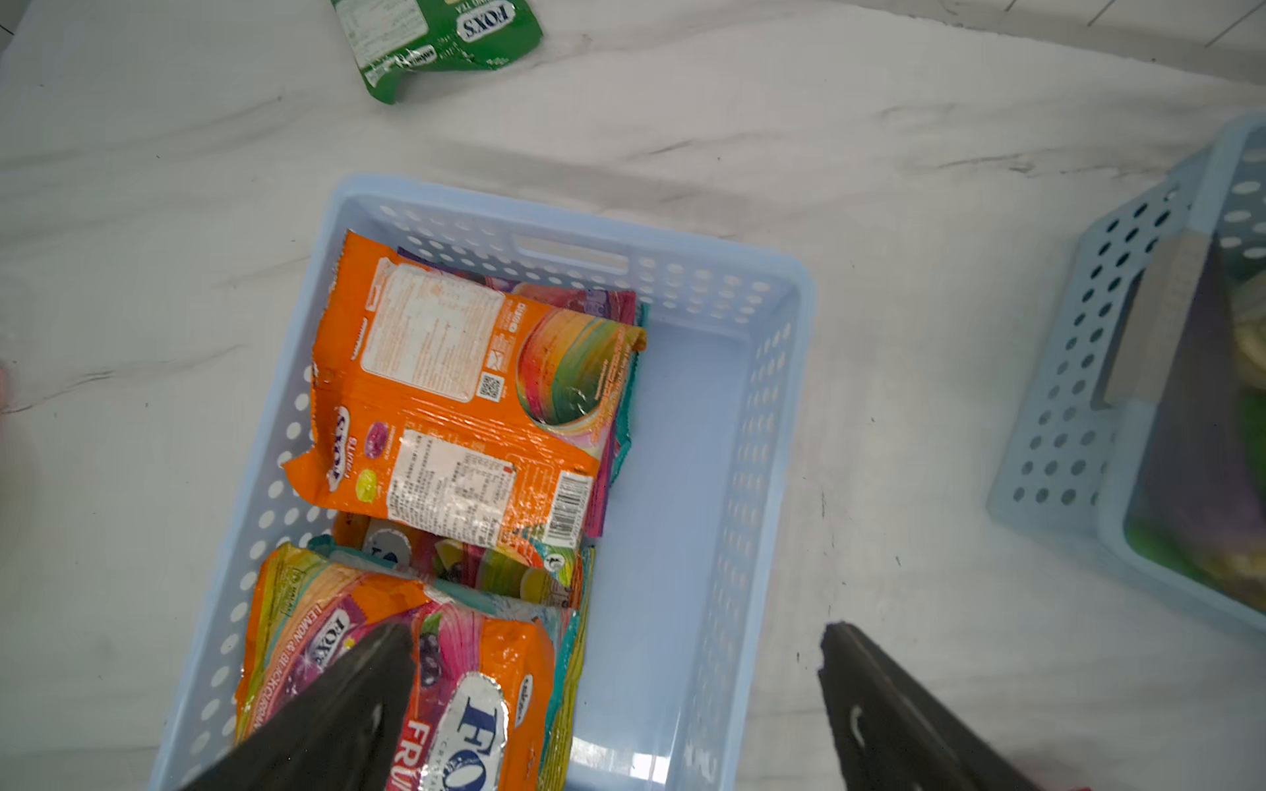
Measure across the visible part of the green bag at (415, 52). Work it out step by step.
Actual size ~ 12.8 cm
Edges: (353, 52), (529, 52)
Size in pixels = 529 - 353 = 176 px
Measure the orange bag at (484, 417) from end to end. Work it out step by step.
Actual size ~ 16.0 cm
Edges: (313, 362), (601, 455)
Size in pixels = sqrt((601 - 313)**2 + (455 - 362)**2) = 303 px
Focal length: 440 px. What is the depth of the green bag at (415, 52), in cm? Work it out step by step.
Depth = focal length * actual size / size in pixels = 440 * 12.8 / 176 = 32.0 cm
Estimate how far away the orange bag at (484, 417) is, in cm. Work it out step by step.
Depth = focal length * actual size / size in pixels = 440 * 16.0 / 303 = 23.2 cm
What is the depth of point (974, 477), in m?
0.27
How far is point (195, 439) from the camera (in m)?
0.31
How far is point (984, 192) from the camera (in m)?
0.29
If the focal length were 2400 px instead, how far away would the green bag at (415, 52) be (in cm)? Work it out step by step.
Depth = focal length * actual size / size in pixels = 2400 * 12.8 / 176 = 174.5 cm
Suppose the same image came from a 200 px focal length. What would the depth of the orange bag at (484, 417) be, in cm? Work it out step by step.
Depth = focal length * actual size / size in pixels = 200 * 16.0 / 303 = 10.6 cm
